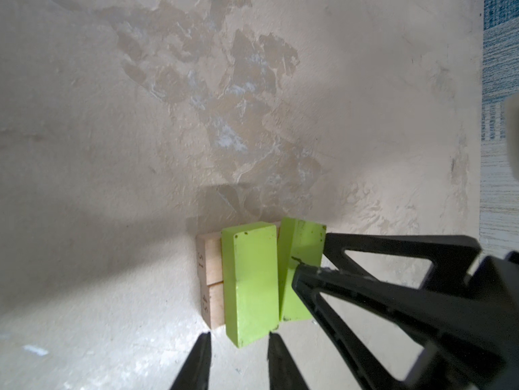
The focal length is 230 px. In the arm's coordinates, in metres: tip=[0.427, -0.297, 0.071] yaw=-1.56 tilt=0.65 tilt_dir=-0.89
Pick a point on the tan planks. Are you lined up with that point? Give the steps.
Tan planks: at (210, 261)
Going straight down, the gripper lands at: (197, 282)
Error right in the image ≈ 0.006 m
Error up in the image ≈ 0.013 m
Image right, in the arm's axes = (cos(yaw), sin(yaw)) = (cos(-1.56), sin(-1.56)) = (0.011, -1.000)
Image up, in the arm's axes = (-sin(yaw), cos(yaw)) = (1.000, 0.011)
Move = error right × image right + error up × image up = 0.006 × (0.011, -1.000) + 0.013 × (1.000, 0.011) = (0.013, -0.006) m
New position = tip + move = (0.427, -0.297) + (0.013, -0.006) = (0.440, -0.303) m
Distance to move = √(0.013² + (-0.006)²) = 0.014 m
Lined up (within 0.02 m)? 0.014 < 0.02, so yes
